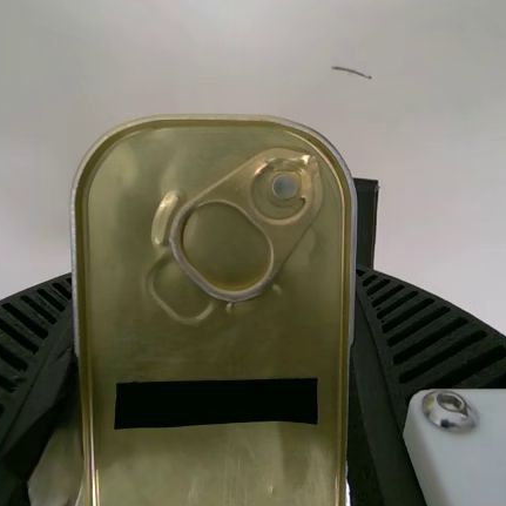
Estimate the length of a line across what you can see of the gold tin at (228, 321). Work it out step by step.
Real span ≈ 5.5 cm
Edge pixels: (76, 321), (350, 321)
Span in pixels = 350 - 76 = 274 px
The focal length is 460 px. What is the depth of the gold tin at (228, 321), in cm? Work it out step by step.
Distance from the camera = focal length · real span / span in pixels = 460 · 5.5 / 274 = 9.2 cm
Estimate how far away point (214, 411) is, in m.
0.092
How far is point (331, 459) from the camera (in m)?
0.094
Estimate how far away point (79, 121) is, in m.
0.217
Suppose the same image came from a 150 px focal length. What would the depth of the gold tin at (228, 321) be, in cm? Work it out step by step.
Distance from the camera = focal length · real span / span in pixels = 150 · 5.5 / 274 = 3.0 cm
